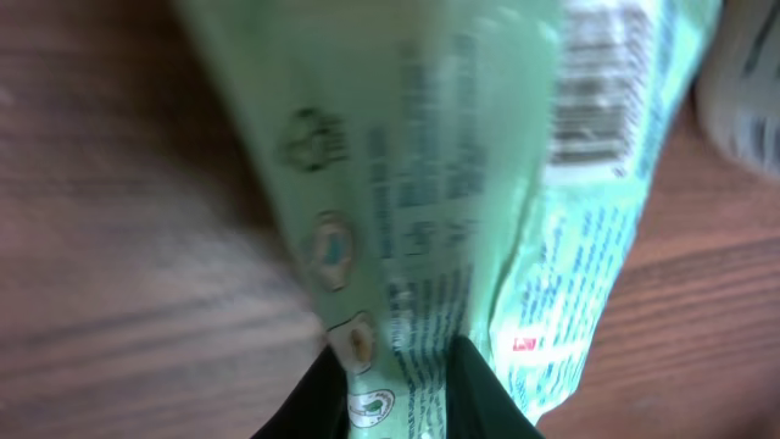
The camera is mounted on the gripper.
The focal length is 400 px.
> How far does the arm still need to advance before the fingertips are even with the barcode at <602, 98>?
12 mm
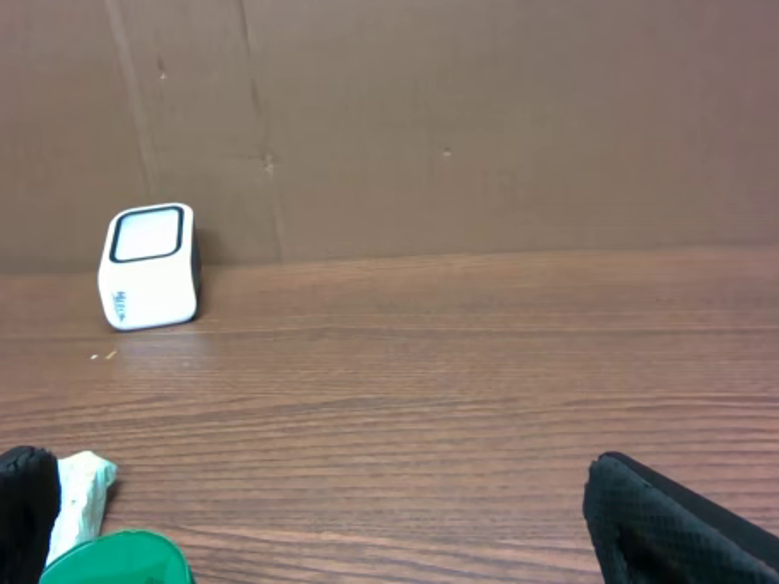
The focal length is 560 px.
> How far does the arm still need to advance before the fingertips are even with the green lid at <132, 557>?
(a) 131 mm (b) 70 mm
b
